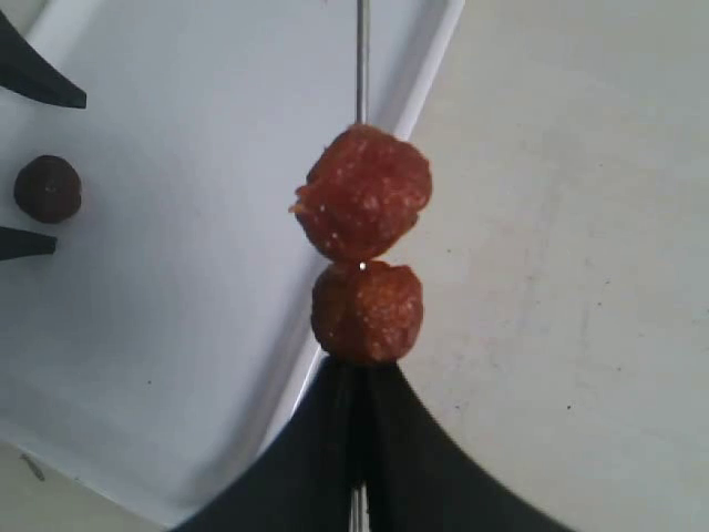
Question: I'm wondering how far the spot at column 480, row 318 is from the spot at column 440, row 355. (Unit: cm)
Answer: around 2.0 cm

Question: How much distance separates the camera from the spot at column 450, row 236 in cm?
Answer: around 20.9 cm

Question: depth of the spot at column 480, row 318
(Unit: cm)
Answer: around 19.7 cm

